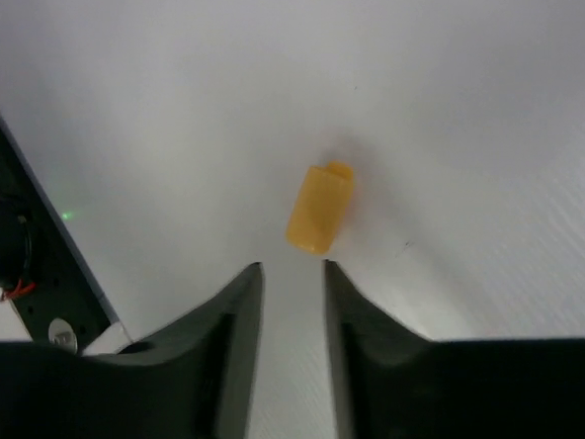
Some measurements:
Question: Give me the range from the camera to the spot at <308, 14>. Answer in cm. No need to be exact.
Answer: 19 cm

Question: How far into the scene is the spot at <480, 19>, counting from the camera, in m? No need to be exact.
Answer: 0.16 m

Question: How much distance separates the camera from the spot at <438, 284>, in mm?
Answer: 178 mm

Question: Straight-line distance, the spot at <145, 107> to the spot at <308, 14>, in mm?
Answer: 114 mm

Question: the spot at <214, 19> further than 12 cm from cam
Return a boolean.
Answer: true

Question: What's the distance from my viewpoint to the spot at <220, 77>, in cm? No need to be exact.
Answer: 22 cm

